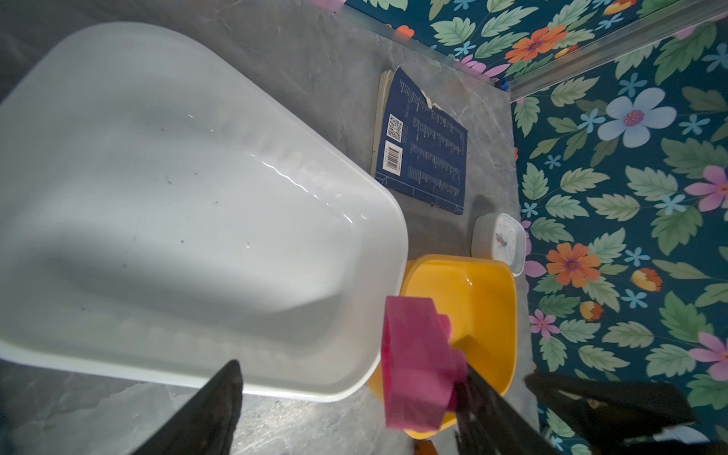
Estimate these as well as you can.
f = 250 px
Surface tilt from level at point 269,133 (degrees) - 86°
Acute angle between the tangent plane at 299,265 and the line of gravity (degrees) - 90°
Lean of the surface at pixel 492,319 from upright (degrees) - 1°
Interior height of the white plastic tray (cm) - 6.2 centimeters
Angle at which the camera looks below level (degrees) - 52°
